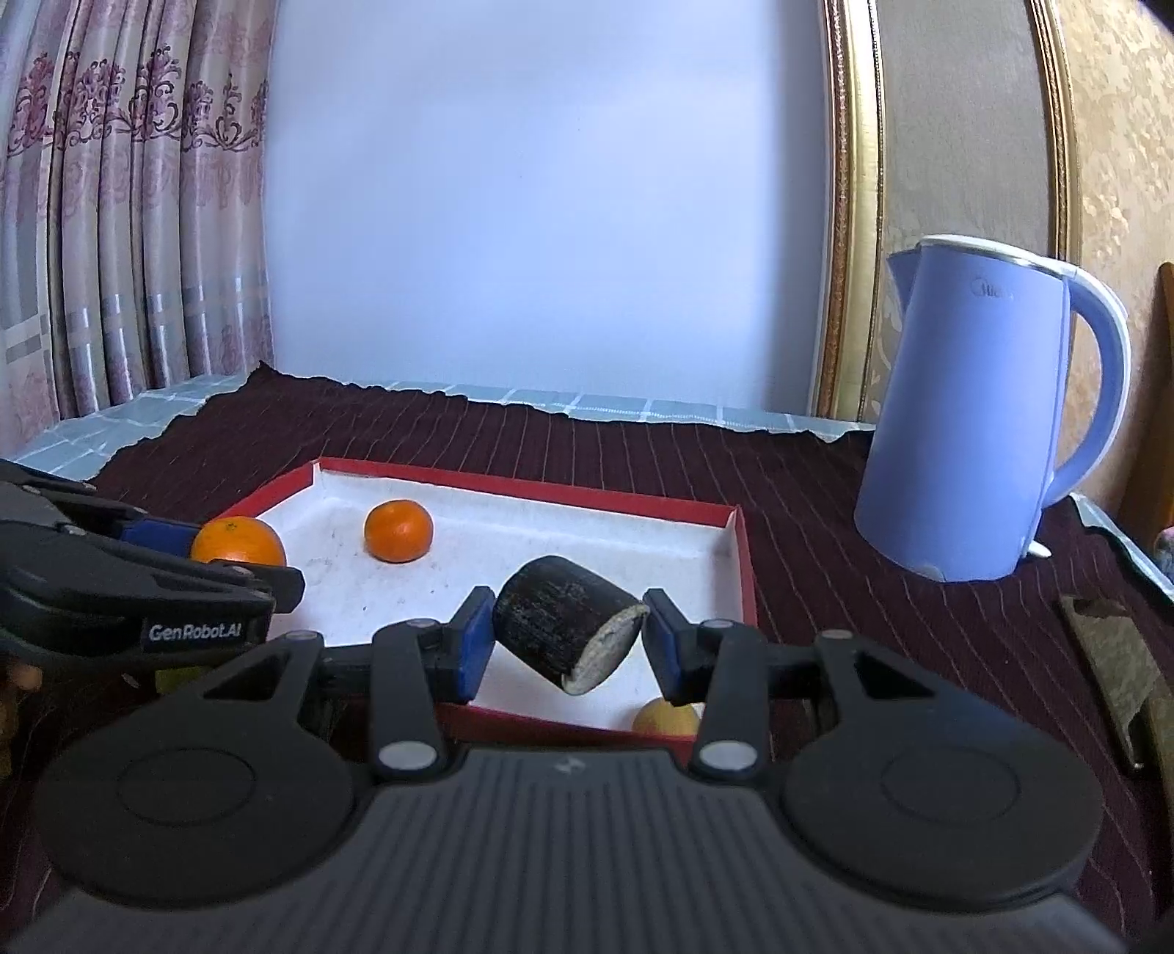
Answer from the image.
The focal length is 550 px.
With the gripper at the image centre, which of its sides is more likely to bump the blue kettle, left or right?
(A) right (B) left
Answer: (A) right
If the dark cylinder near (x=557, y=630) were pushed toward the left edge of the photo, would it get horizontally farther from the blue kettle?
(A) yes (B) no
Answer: (A) yes
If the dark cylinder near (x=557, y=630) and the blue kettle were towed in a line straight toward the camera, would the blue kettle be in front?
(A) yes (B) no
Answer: (B) no
